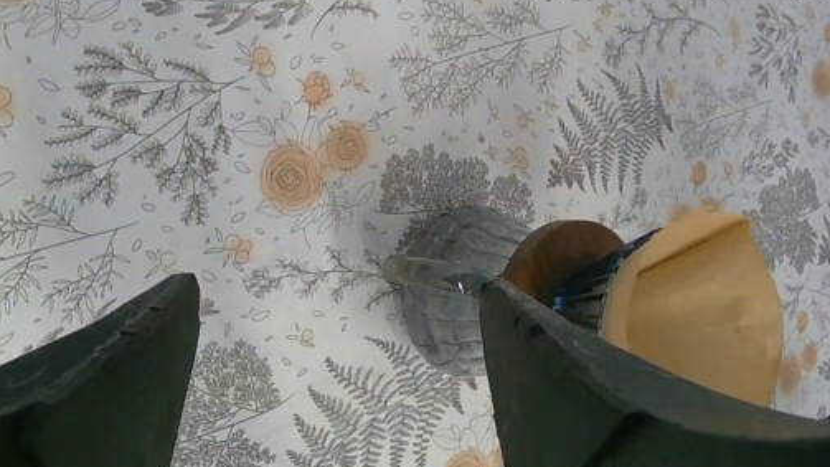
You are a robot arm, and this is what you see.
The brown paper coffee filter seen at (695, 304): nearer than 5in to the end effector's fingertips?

no

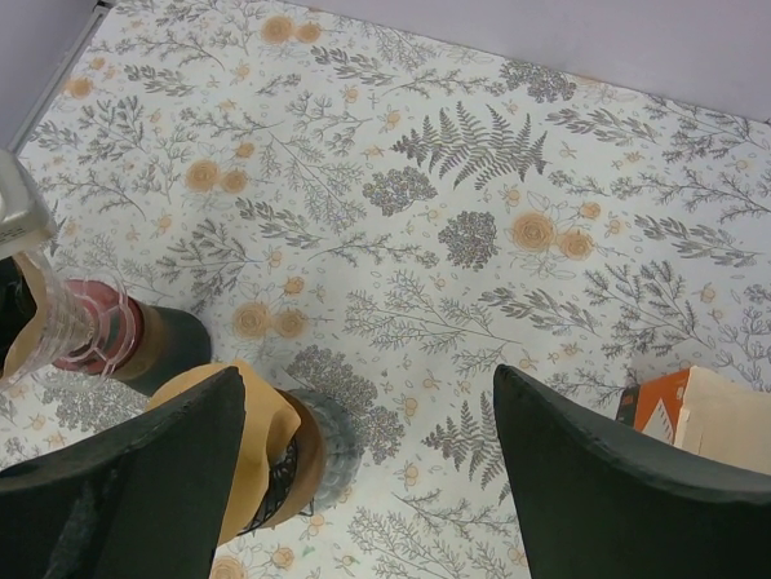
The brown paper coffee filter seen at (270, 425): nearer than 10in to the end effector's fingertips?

yes

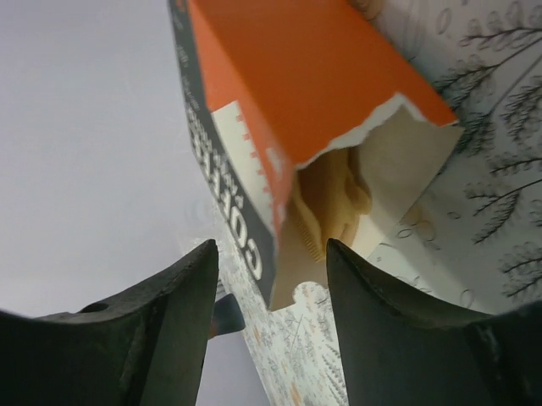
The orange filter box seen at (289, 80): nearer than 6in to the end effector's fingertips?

yes

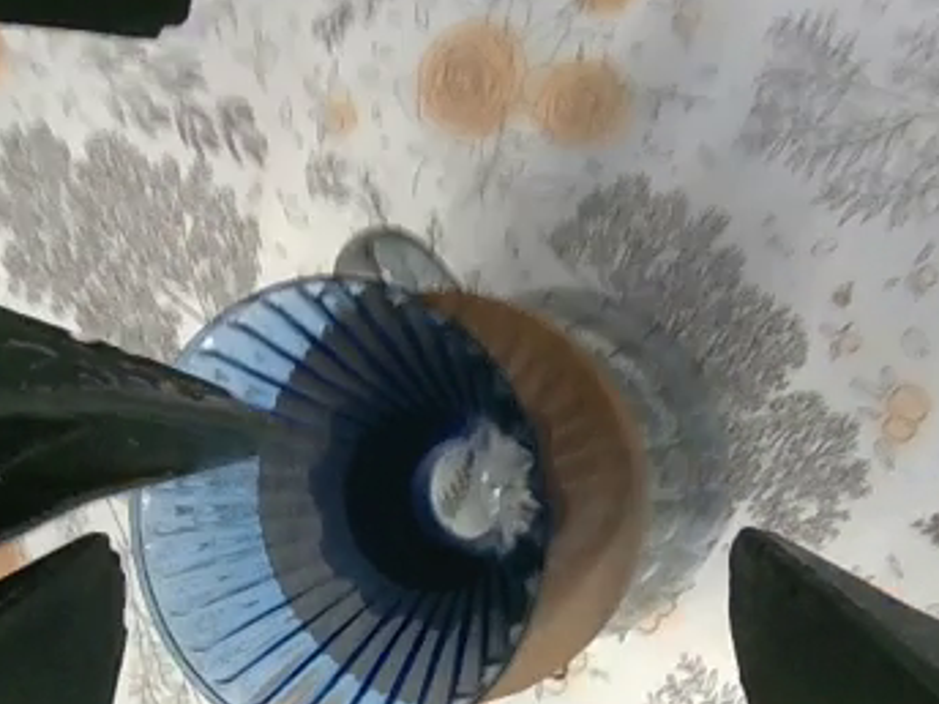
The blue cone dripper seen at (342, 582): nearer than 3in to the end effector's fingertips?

no

